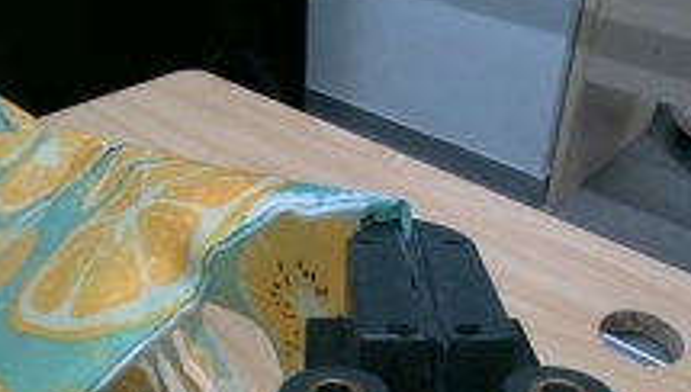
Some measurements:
Tell me the distance from the camera to point (451,294). (Unit: inches) Tell me briefly.
Answer:
About 3.6 inches.
Determine whether point (396,175) is located at a distance greater than 30 inches from the camera. Write 1 for yes and 0 for no.
Answer:
0
How far from the camera would you say point (396,78) is, in inches? Tell me briefly.
Answer:
Looks like 67.4 inches.
Now find how far point (586,126) is from point (396,78). (Unit: inches) Tell me briefly.
Answer:
About 17.9 inches apart.
Please tell me the depth of point (457,204) as seen from the camera. (Unit: inches) Tell me briefly.
Answer:
It's 21.4 inches away.
